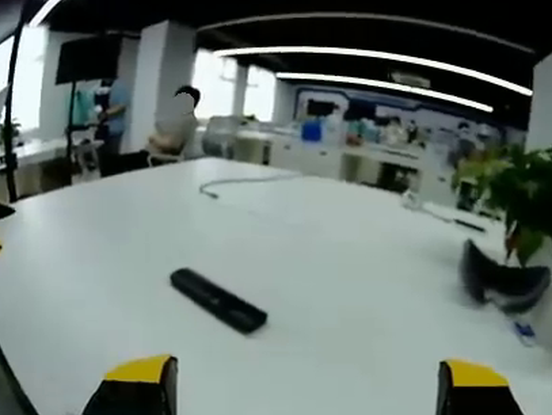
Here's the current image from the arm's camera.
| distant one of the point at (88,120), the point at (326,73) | the point at (326,73) |
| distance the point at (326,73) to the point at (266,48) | 54 in |
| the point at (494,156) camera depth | 19 in |
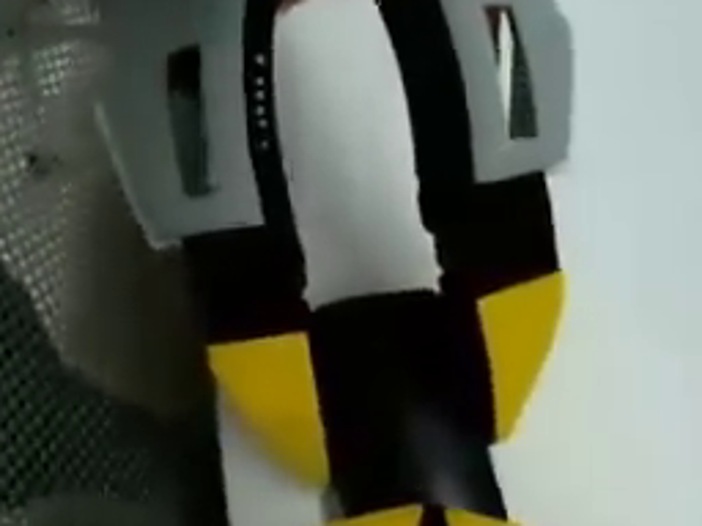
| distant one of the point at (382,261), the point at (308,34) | the point at (308,34) |
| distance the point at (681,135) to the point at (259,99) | 7 in |
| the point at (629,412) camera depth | 6 in |
